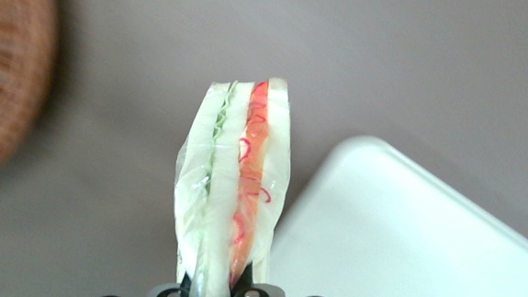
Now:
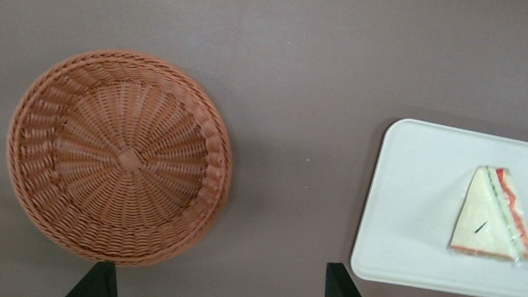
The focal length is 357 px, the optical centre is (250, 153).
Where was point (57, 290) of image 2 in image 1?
out of view
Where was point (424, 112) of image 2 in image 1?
[422, 152]
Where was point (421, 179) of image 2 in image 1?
[372, 257]
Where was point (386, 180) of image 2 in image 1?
[316, 235]
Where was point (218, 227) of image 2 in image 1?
[23, 195]
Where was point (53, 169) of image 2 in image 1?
out of view
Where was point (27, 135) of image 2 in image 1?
out of view
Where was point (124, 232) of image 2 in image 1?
out of view
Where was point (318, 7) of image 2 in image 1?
out of view
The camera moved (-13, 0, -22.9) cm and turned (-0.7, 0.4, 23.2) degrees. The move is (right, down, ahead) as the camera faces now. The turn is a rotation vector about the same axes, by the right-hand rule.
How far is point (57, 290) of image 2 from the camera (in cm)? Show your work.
Match in image 1: out of view, so can't triangulate
Depth ≈ 56.3 cm
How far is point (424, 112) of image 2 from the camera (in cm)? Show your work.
Match in image 1: (422, 152)
Lens distortion: small
Without the rotation = (422, 152) rotated by (0.7, -0.4, -23.2) degrees = (404, 81)
Disparity in y = 81 - 112 = -31 px
Pixels from centre = 81 - 153 = -72 px
Depth = (focal length * move down - pixels from centre * move ahead) / disparity = (357 * 0 - (-72) * (-22.9)) / (-31) = (0 - 1648.8) / (-31) = -1648.8 / (-31) = 53.2 cm
